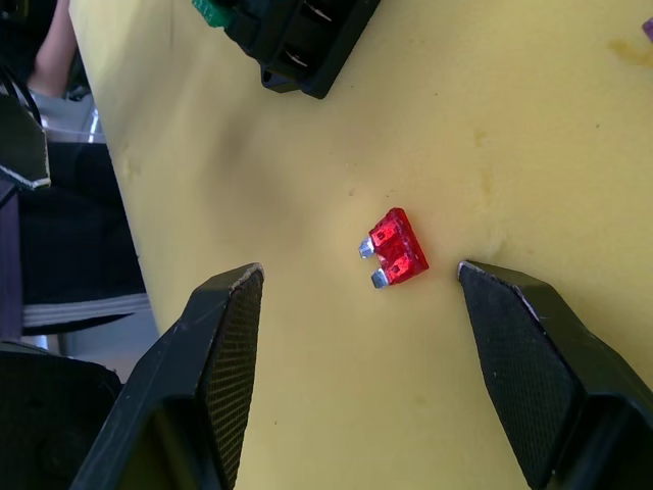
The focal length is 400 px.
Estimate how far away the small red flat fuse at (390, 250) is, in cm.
11.2
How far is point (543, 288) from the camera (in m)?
0.079
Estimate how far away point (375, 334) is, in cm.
11.7
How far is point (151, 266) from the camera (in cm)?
24.0
